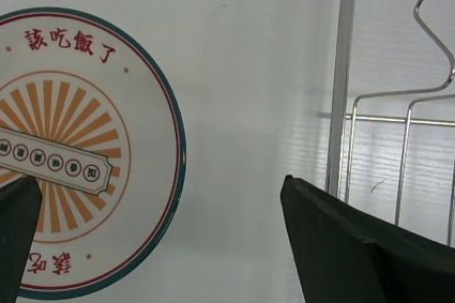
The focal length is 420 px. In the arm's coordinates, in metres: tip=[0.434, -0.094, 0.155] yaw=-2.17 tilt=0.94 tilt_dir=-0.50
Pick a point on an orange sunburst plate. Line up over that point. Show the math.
Orange sunburst plate: pixel (46, 150)
Spot straight below the gripper: (193, 174)
Error right in the image ~ -0.106 m
Error up in the image ~ 0.017 m
Image right, in the arm's axes = (cos(yaw), sin(yaw)) = (cos(-2.17), sin(-2.17)) = (-0.564, -0.826)
Image up, in the arm's axes = (-sin(yaw), cos(yaw)) = (0.826, -0.564)
Move = error right * image right + error up * image up = -0.106 * (-0.564, -0.826) + 0.017 * (0.826, -0.564) = (0.074, 0.078) m
Target = tip + move = (0.434, -0.094) + (0.074, 0.078) = (0.508, -0.016) m
Distance to move = sqrt(0.074**2 + 0.078**2) = 0.108 m
Lined up before moving (within 0.02 m)? 0.108 >= 0.02, so no
